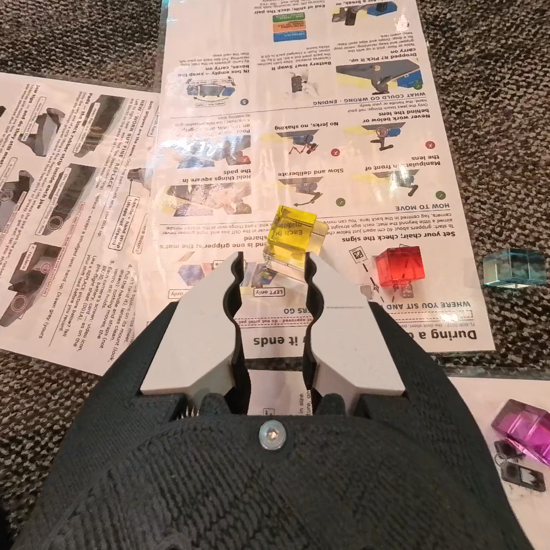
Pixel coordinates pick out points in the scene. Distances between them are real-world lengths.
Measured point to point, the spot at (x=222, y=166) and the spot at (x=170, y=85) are 11.9 cm apart.
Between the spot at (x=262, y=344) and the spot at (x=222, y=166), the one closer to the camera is the spot at (x=262, y=344).
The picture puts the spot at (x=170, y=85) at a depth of 25.0 cm.
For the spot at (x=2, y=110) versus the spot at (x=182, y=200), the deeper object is the spot at (x=2, y=110).
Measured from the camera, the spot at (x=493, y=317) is 18.2 cm away.
